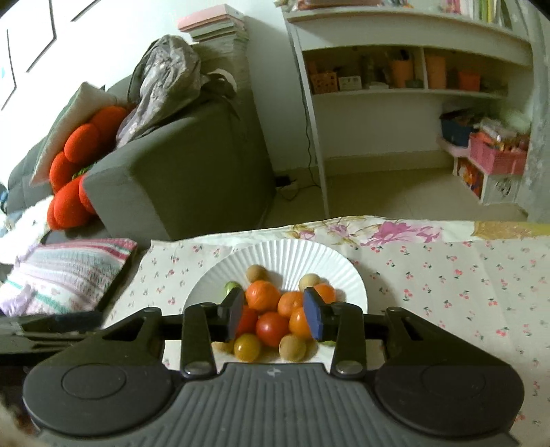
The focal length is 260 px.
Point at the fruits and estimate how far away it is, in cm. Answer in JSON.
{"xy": [275, 316], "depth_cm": 25.7}
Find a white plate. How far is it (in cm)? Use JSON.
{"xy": [292, 254], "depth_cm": 33.7}
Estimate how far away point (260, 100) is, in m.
1.046
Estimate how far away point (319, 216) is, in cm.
102.2
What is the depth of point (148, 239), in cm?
48.0
